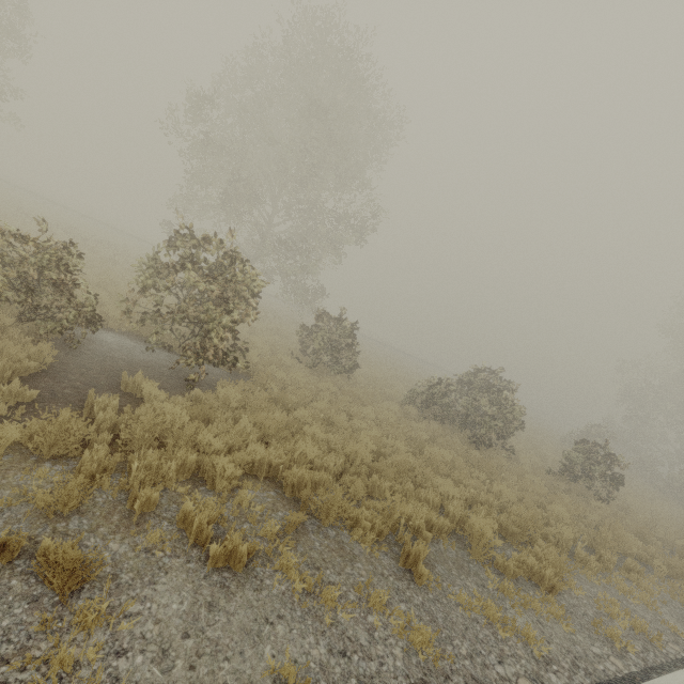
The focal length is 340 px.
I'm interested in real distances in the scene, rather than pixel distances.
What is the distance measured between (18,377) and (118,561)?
4.34 metres

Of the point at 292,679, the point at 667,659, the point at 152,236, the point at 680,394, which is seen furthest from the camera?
the point at 152,236

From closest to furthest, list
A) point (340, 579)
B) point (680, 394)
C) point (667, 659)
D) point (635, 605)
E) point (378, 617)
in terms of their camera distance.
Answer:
point (378, 617)
point (340, 579)
point (667, 659)
point (635, 605)
point (680, 394)

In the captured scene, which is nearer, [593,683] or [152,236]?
[593,683]

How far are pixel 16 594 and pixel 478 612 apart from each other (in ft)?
17.2

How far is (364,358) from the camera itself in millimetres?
24047

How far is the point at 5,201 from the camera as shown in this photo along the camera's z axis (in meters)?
20.0

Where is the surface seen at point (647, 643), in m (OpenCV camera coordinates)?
(5.27, 5.21, 5.90)

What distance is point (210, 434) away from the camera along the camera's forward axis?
541 cm

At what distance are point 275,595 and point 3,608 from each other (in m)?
2.26

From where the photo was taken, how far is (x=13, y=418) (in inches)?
189

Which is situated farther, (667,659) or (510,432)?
(510,432)

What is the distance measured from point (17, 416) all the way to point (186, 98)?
68.6ft

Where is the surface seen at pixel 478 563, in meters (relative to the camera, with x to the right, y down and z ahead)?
(2.40, 3.91, 6.04)

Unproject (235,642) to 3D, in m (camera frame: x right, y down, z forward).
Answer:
(-0.95, 2.69, 3.06)

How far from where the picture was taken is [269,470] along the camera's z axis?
604 cm

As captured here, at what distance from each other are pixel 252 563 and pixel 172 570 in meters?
0.86

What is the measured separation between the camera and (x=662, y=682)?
16.0 feet

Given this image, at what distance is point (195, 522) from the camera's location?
12.2 ft

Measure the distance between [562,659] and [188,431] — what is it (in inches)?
244

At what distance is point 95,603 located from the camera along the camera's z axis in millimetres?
2701

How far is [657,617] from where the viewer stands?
23.1 feet

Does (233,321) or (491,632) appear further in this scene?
(233,321)
